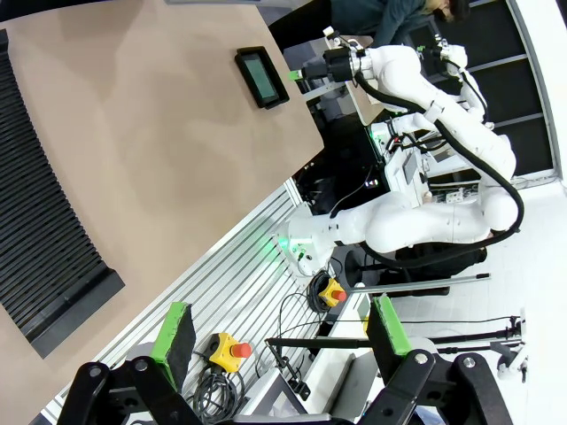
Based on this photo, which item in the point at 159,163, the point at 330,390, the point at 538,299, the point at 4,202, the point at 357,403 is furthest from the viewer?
the point at 538,299

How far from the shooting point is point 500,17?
3.072m

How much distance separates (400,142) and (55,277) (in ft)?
7.608

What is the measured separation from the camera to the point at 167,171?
59.4cm

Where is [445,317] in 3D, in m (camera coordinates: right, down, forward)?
(1.757, 1.083, 3.074)

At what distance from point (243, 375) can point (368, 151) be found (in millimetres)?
1599

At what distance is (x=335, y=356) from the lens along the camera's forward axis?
1121 millimetres

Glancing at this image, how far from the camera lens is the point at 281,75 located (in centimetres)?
96.3

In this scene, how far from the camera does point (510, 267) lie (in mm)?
3086

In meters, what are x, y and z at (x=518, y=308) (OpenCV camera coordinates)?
(2.393, 0.924, 2.555)

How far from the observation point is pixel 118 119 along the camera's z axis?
1.700ft

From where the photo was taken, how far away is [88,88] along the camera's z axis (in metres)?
0.472

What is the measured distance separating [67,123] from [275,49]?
74.7 cm

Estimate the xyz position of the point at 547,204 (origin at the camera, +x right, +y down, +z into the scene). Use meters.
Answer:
(3.798, -0.196, 3.514)

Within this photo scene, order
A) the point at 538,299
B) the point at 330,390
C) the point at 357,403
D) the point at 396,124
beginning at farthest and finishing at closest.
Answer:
the point at 538,299 → the point at 396,124 → the point at 330,390 → the point at 357,403

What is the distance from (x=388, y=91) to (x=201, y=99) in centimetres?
45.4

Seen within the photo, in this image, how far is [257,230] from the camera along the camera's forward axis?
3.236 feet

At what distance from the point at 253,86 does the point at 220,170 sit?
282mm

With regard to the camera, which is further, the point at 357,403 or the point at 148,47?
the point at 357,403

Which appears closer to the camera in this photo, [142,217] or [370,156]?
[142,217]

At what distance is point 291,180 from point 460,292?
10.083 feet

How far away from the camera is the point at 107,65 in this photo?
1.662ft

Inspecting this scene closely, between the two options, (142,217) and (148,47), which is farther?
(148,47)
